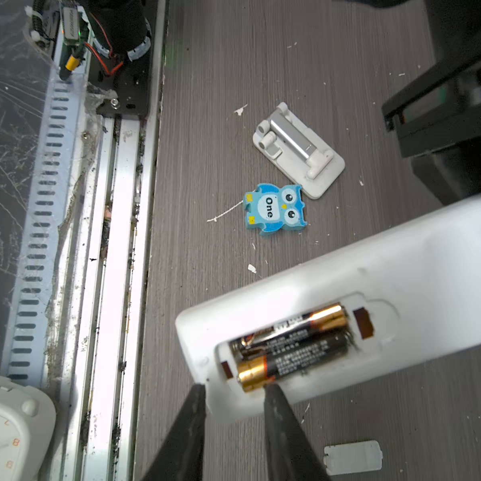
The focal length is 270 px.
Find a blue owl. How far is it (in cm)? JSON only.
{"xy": [274, 206], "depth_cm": 31.0}
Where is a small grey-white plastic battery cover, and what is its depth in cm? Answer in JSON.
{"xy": [349, 458], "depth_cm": 28.2}
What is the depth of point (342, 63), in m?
0.383
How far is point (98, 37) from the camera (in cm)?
30.0
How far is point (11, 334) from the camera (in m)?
0.268
